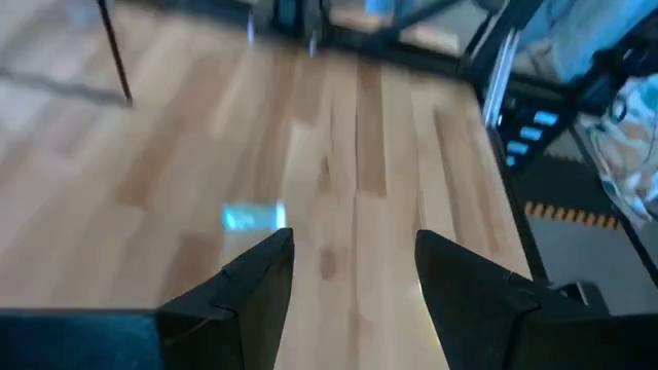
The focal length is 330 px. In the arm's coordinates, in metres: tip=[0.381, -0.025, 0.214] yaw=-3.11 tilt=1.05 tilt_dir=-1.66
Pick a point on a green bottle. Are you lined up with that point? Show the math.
Green bottle: at (255, 218)
Spot straight below the gripper: below the image
Gap right in the image: about -0.047 m
Gap up in the image: about 0.149 m
Image right, in the arm's axes = (cos(yaw), sin(yaw)) = (cos(-3.11), sin(-3.11)) = (-1.000, -0.032)
Image up, in the arm's axes = (-sin(yaw), cos(yaw)) = (0.032, -1.000)
Move = gap right * image right + gap up * image up = -0.047 * (-1.000, -0.032) + 0.149 * (0.032, -1.000) = (0.052, -0.147) m
Goal = tip + move = (0.381, -0.025) + (0.052, -0.147) = (0.433, -0.172) m
Distance to move = sqrt(0.052^2 + (-0.147)^2) = 0.156 m
Lined up (within 0.02 m)? 0.156 >= 0.02, so no
